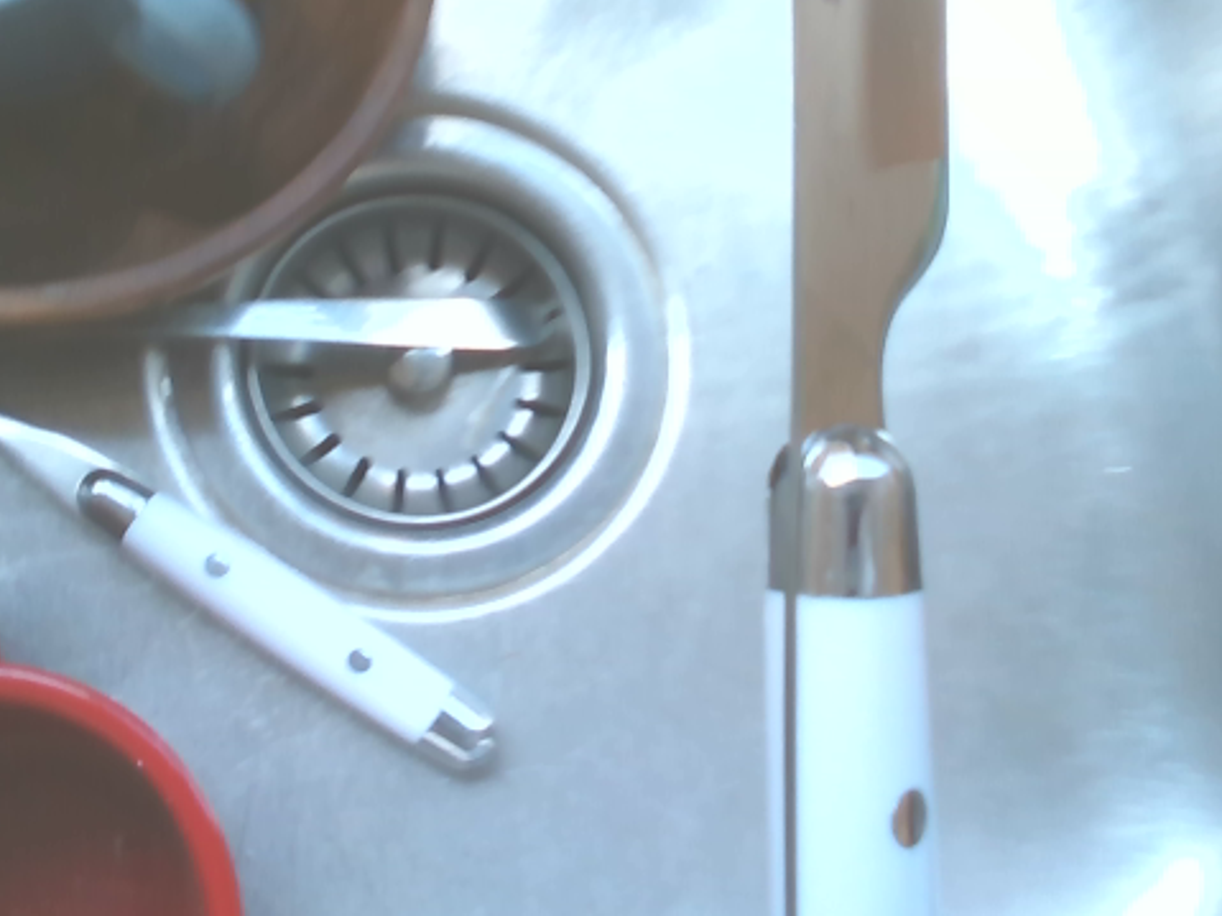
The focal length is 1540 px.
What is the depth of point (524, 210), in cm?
35.7
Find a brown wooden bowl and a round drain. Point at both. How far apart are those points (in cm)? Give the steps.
Brown wooden bowl: at (100, 202), depth ~ 33.0 cm
Round drain: at (419, 437), depth ~ 35.2 cm
Gap across the image ~ 8.5 cm
Depth gap = 35.2 - 33.0 = 2.2 cm
Straight-line distance = sqrt(gap across the image**2 + depth gap**2) = sqrt(8.5**2 + 2.2**2) = 8.8 cm
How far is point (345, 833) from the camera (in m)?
0.315
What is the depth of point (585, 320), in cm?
35.6
